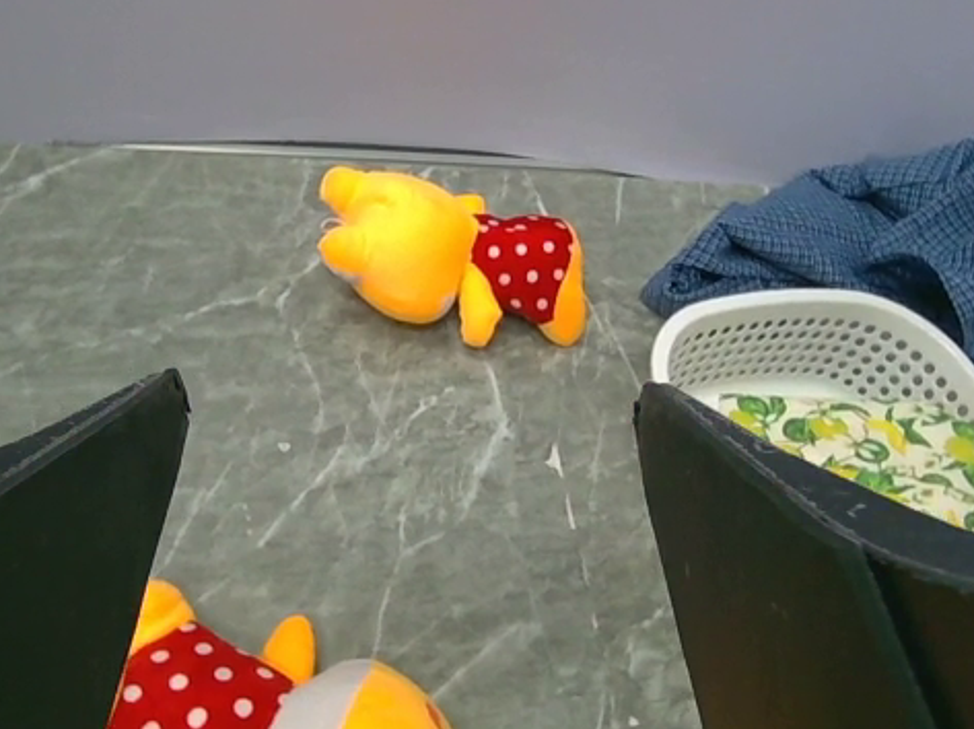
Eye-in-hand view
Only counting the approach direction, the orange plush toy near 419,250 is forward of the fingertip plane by 28.5 centimeters.
